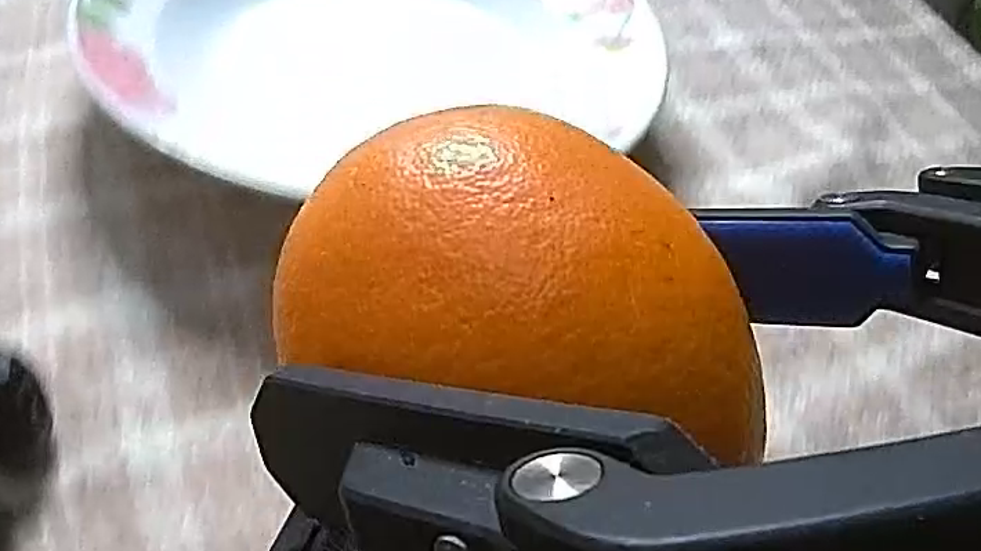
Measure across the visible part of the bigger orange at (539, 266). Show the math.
True span ≈ 5.9 cm
Edge pixels: (299, 212), (746, 314)
Apparent span = √((746 − 299)² + (314 − 212)²) = 458 px
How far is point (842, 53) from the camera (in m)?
0.36
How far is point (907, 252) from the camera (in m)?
0.12
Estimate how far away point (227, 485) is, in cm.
16.5
